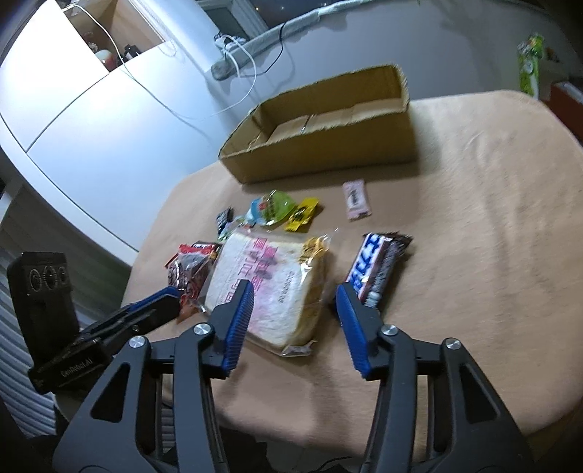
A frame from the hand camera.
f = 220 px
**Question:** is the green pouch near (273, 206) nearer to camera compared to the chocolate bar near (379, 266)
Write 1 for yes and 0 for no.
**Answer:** 0

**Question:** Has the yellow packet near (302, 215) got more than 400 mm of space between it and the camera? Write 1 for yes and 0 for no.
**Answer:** 0

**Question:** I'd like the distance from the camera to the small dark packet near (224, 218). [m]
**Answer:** 0.304 m

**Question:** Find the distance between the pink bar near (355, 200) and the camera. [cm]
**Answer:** 22.2 cm

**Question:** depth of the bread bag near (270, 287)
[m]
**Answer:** 0.165 m

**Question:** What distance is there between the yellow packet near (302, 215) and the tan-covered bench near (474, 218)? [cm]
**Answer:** 17.2 cm

